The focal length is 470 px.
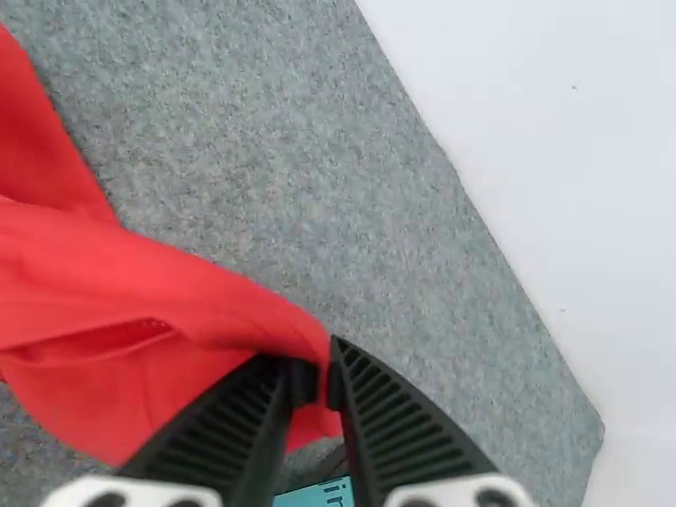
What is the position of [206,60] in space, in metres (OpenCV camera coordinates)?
(-0.092, -0.125, 0.309)

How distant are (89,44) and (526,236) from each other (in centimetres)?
41.6

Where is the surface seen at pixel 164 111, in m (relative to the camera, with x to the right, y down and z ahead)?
(-0.110, -0.086, 0.287)

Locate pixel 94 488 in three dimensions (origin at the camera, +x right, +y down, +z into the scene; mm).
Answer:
(-38, 35, 71)

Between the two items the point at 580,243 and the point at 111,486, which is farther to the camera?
the point at 580,243

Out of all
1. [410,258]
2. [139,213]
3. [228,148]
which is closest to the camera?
[139,213]

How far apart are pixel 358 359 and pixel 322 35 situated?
1.078ft

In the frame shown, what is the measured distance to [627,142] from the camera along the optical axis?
391mm

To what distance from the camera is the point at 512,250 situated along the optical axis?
51.5 centimetres

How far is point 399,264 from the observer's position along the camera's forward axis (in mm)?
406

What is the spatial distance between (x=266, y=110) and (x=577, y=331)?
41.3 centimetres

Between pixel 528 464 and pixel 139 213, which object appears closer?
pixel 139 213

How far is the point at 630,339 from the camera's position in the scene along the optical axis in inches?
19.52

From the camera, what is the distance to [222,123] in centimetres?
31.2

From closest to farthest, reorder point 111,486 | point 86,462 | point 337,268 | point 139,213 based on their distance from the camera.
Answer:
1. point 111,486
2. point 86,462
3. point 139,213
4. point 337,268

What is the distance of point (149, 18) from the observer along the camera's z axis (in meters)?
0.287

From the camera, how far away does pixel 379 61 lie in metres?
0.419

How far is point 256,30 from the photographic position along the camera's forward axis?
33.7cm

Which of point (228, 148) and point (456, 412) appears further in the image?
point (456, 412)

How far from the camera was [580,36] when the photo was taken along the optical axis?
0.367 m

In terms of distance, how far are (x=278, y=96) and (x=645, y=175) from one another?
306 mm

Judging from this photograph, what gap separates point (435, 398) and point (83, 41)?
36.4 cm

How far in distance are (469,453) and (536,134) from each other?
0.404 metres
